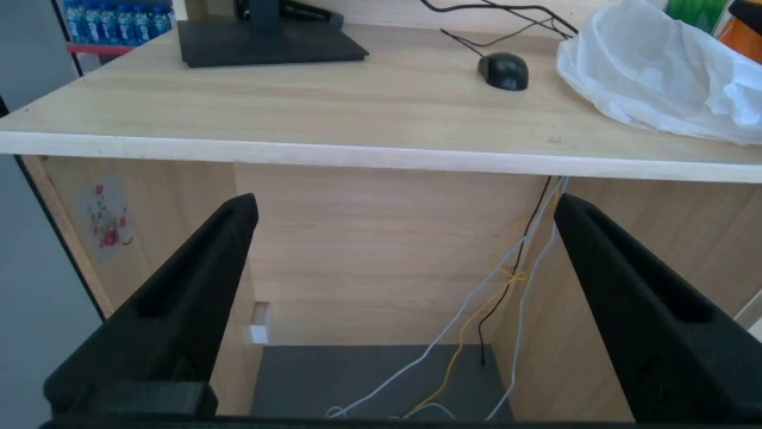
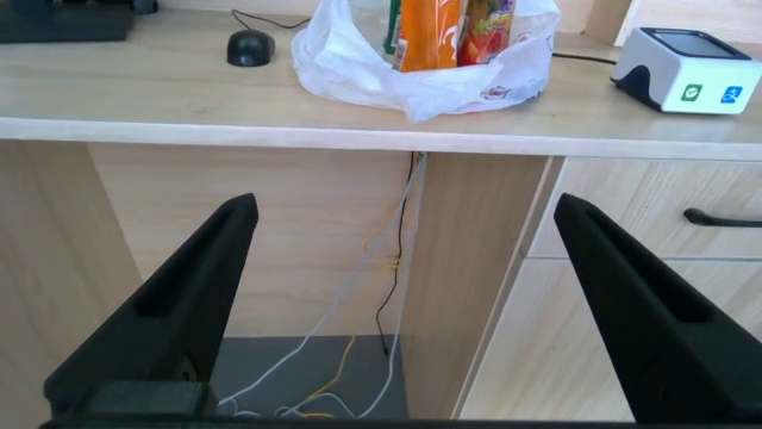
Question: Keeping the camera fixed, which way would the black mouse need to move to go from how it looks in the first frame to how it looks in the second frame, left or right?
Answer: left

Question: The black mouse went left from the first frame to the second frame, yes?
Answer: yes

